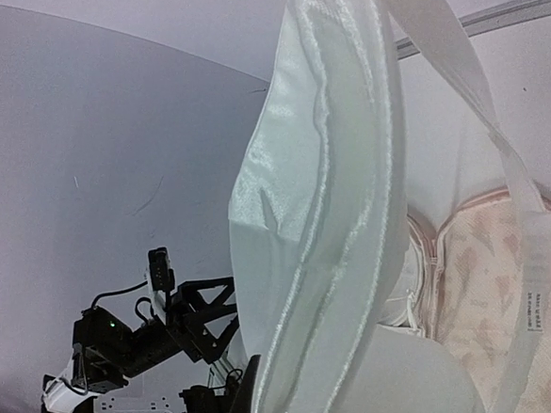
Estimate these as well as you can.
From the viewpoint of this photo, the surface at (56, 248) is 60.8 cm away.
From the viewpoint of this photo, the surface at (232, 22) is 56.5 cm away.
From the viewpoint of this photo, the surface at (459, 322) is 31.1 cm away.
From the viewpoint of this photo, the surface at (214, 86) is 77.0 cm away.
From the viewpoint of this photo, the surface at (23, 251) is 56.7 cm away.
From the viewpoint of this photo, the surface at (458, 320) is 31.3 cm away.
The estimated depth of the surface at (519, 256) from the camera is 26.7 cm.
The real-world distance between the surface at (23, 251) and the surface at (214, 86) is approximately 61.1 cm.
